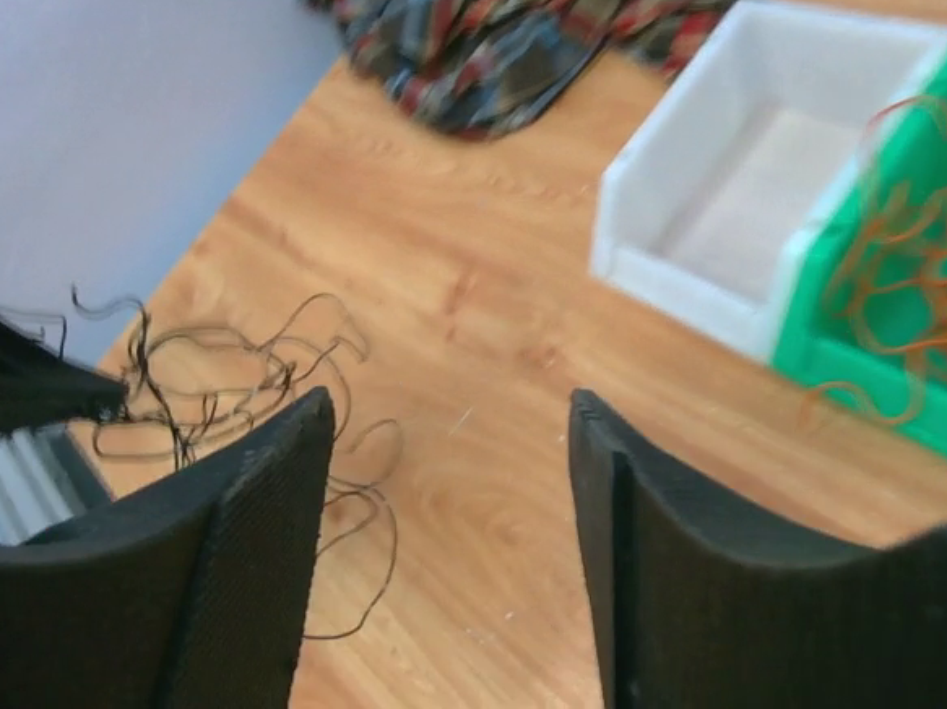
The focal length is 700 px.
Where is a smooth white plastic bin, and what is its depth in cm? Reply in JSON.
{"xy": [728, 177], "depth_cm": 44.5}
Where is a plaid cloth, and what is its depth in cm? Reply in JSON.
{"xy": [479, 12], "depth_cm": 58.4}
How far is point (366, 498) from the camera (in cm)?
45.9
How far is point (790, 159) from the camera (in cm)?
43.1
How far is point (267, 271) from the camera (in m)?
0.615
